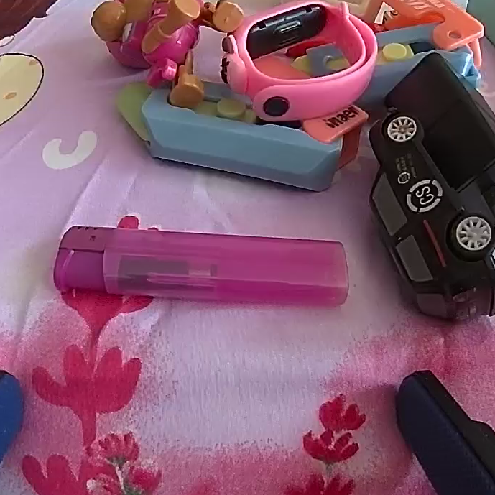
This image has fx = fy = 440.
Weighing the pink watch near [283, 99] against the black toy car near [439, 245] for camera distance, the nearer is the black toy car.
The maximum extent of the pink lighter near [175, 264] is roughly 7.9 cm.
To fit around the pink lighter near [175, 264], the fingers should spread 1.9 cm.
